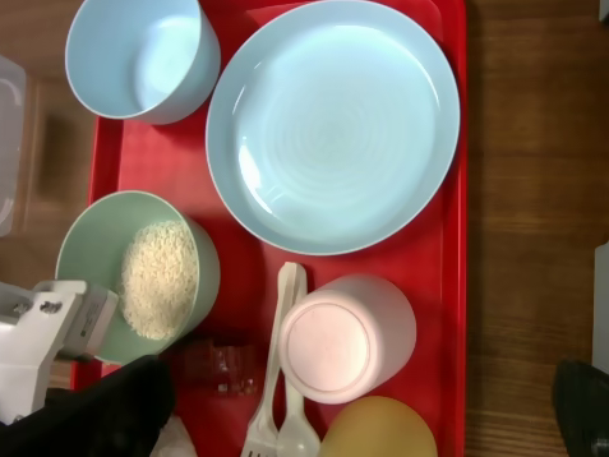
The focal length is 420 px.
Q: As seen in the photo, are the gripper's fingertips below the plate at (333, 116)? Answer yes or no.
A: yes
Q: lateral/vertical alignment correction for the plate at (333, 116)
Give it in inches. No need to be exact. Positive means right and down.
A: [-1, -1]
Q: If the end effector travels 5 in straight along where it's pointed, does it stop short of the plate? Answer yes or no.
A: yes
